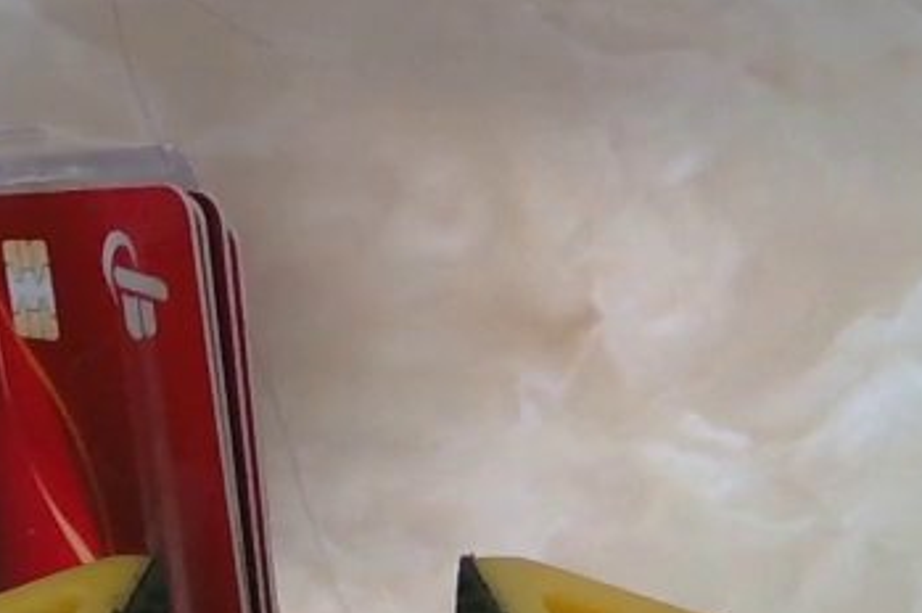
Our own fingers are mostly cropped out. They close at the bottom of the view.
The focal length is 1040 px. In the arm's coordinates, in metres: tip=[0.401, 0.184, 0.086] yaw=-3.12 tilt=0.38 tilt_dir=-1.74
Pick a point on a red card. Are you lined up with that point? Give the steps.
Red card: at (59, 442)
Where the gripper would land: (276, 394)
Error right in the picture: about -0.025 m
Error up in the picture: about 0.012 m (as if seen from straight overhead; perspective puts the point's pixel below the landing spot)
Picture right, in the arm's axes = (cos(yaw), sin(yaw)) = (cos(-3.12), sin(-3.12)) = (-1.000, -0.022)
Picture up, in the arm's axes = (-sin(yaw), cos(yaw)) = (0.022, -1.000)
Move = error right * picture right + error up * picture up = -0.025 * (-1.000, -0.022) + 0.012 * (0.022, -1.000) = (0.025, -0.011) m
New position = tip + move = (0.401, 0.184) + (0.025, -0.011) = (0.426, 0.173) m
Length of the move = sqrt(0.025^2 + (-0.011)^2) = 0.027 m
Lined up (within 0.02 m)? 0.027 >= 0.02, so no
